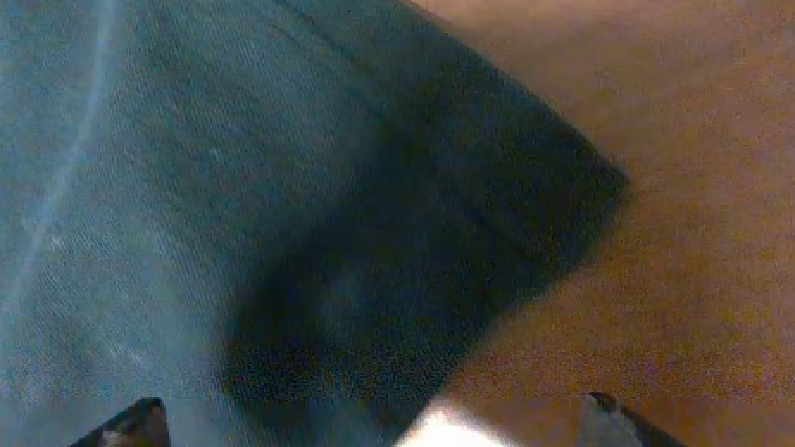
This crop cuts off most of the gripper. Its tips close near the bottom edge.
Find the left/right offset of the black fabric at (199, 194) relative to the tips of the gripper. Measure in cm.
Roughly 3.8 centimeters left.
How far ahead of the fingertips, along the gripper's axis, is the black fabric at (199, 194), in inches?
1.8 inches more.
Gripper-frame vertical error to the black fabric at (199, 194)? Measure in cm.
It's 2.8 centimeters up.
